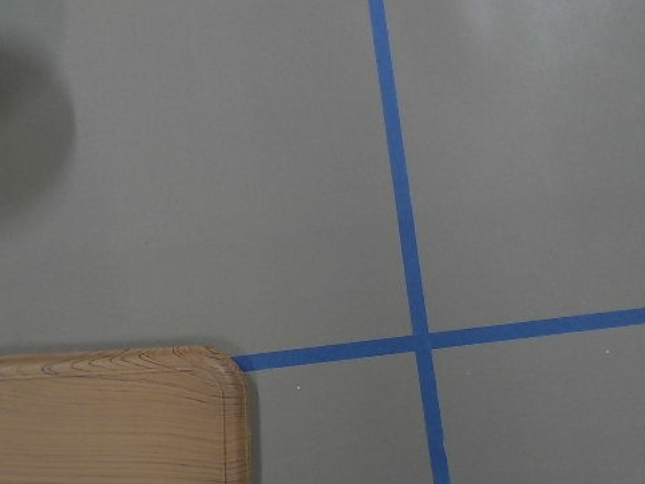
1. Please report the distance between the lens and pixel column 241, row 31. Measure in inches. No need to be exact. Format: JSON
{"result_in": 17}
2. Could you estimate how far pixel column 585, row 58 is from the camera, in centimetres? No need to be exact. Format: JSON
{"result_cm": 42}
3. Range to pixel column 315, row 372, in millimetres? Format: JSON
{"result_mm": 378}
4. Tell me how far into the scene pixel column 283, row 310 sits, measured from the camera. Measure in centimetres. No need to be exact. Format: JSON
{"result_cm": 39}
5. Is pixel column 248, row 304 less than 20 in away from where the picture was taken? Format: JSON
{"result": true}
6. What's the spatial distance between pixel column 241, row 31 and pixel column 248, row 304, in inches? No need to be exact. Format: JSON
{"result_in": 7}
